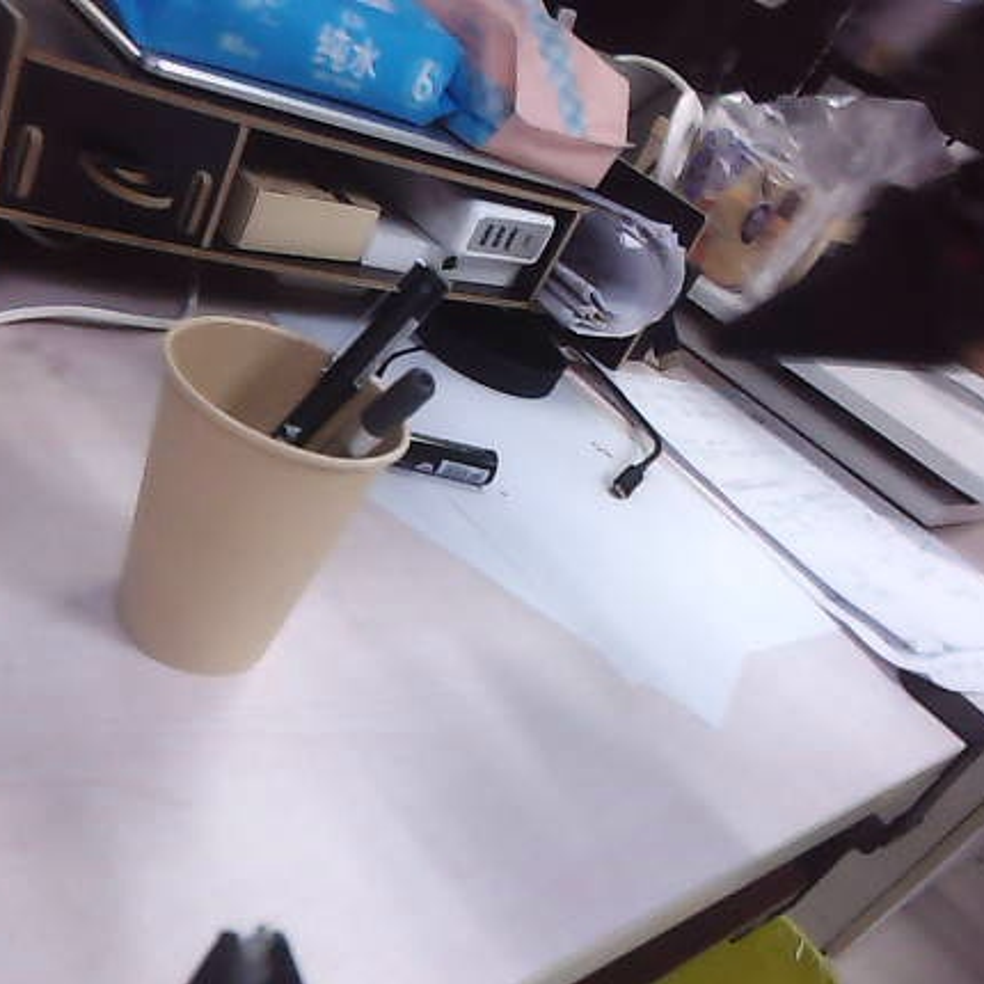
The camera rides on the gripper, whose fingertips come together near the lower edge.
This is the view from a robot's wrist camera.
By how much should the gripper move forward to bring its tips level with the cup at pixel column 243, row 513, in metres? 0.190 m
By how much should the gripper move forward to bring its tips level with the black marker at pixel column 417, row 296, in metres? 0.233 m
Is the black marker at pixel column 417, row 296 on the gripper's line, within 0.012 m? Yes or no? no
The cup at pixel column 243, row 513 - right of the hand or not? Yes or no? no
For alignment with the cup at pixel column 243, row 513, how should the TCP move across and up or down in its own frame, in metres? 0.024 m to the left; 0.050 m down
